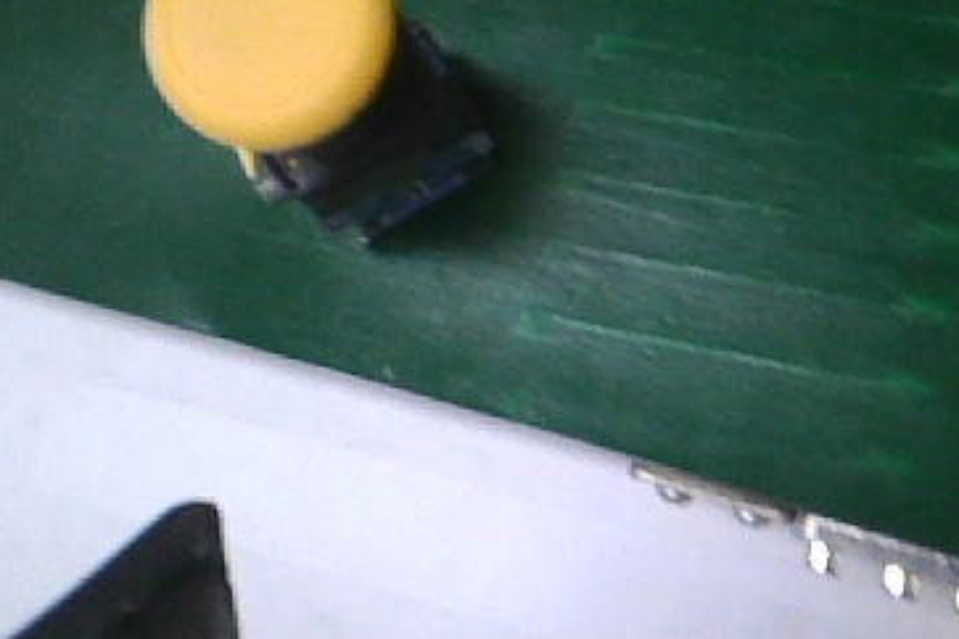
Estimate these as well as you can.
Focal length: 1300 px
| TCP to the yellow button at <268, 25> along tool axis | 110 millimetres |
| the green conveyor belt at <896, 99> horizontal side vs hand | right |
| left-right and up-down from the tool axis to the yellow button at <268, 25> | left 57 millimetres; up 29 millimetres |
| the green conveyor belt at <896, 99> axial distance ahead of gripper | 155 millimetres |
